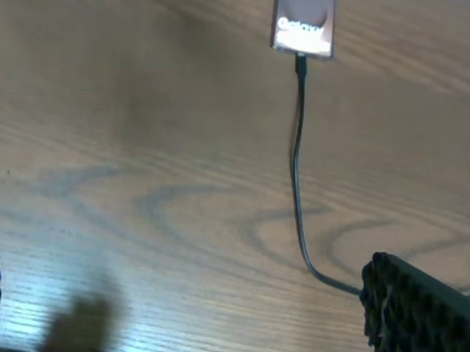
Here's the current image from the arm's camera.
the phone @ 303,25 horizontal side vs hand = Right.
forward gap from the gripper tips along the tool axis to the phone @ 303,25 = 42.6 cm.
